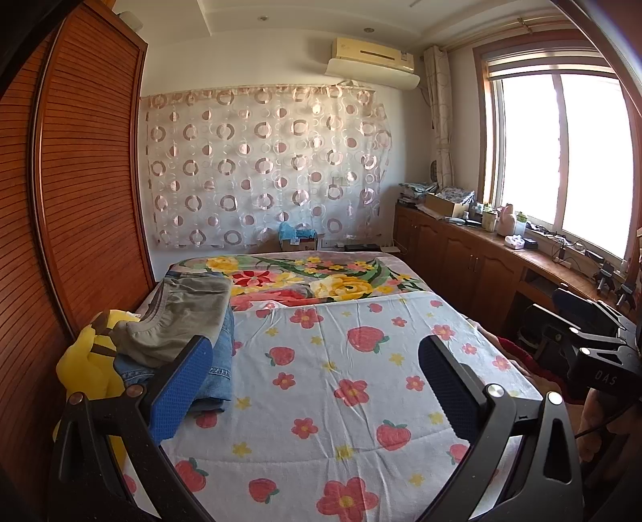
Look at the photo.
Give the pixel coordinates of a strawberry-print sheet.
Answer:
<341, 361>
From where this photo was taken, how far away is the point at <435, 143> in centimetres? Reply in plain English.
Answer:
Along the camera's viewing axis, the point at <435, 143> is 183 cm out.
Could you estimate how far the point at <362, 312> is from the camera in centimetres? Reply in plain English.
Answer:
The range from the camera to the point at <362, 312> is 52 cm.
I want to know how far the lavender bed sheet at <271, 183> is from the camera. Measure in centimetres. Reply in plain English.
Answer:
I can't answer that: there isn't a lavender bed sheet in the photo.
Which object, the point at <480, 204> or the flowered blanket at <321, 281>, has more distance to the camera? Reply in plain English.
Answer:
Comparing the point at <480, 204> with the flowered blanket at <321, 281>, the object at greater depth is the point at <480, 204>.
